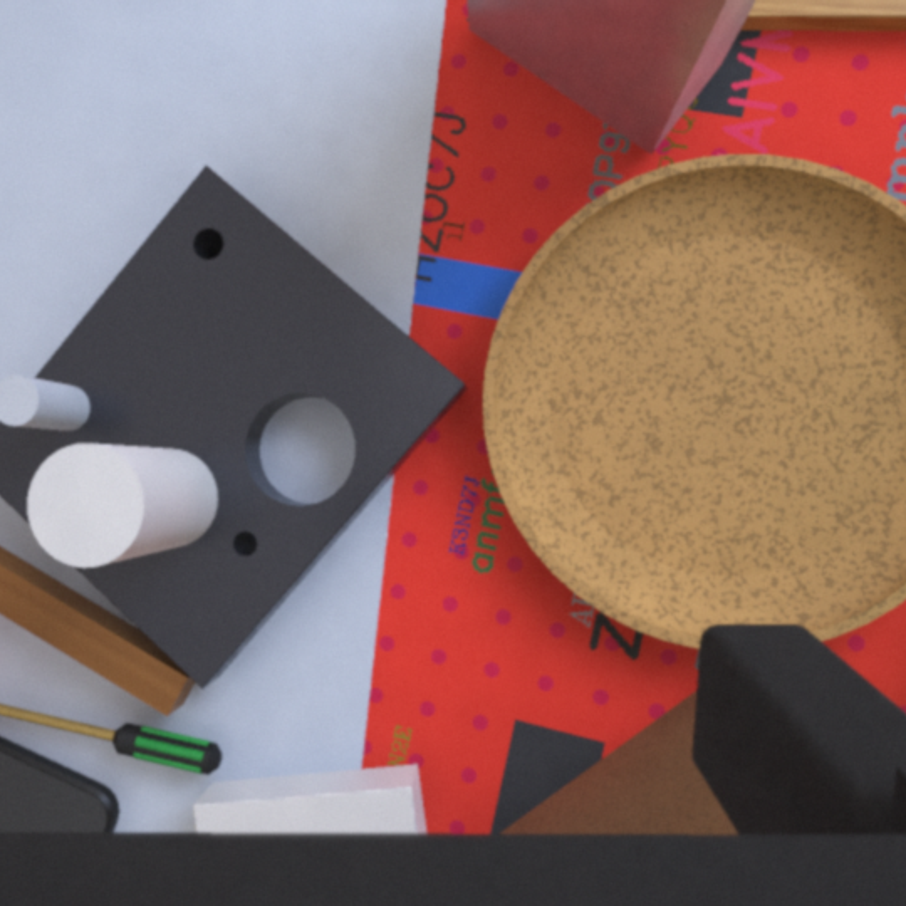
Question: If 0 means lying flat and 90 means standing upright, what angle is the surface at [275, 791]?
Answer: 89 deg.

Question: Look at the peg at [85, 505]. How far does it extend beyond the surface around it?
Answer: 6.1 cm.

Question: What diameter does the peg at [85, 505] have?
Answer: 3.5 cm.

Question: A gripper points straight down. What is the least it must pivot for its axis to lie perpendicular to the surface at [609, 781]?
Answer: 90 deg.

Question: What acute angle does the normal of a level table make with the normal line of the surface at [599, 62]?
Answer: 90 deg.

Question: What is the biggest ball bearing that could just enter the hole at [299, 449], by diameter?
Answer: 3.9 cm.

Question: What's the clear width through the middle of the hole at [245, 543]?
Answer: 0.9 cm.

